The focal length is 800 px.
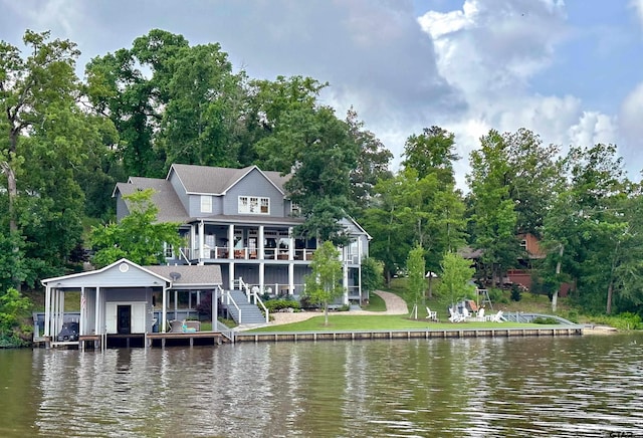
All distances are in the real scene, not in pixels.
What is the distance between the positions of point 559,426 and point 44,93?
40.5 meters

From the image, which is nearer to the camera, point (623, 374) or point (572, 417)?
point (572, 417)

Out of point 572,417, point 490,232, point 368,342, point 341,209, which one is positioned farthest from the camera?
point 490,232

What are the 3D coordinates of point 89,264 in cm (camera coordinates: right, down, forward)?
(-1783, 352, 6122)

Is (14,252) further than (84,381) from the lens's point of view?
Yes

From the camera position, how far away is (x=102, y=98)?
71.9 m

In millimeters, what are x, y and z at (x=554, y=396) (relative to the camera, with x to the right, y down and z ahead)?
(6846, 5220, 23406)

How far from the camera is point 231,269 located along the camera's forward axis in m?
55.2

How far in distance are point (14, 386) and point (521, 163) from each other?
56630mm

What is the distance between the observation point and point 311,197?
5878 cm

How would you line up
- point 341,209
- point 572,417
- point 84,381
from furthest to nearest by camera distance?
point 341,209, point 84,381, point 572,417

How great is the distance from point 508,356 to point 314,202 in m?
24.8

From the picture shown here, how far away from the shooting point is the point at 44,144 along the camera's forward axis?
158 ft

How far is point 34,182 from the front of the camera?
49.4m

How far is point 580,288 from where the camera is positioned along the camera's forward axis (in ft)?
220

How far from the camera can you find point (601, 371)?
30203 millimetres

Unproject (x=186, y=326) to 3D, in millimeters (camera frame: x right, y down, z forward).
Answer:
(-7387, 5904, 43469)

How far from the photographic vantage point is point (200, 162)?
6869 cm

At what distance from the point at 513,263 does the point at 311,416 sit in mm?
52522

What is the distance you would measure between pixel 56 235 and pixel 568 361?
32725 millimetres

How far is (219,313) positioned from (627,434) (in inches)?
1436

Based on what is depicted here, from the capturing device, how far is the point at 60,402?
22312 mm

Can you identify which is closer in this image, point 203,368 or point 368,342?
point 203,368
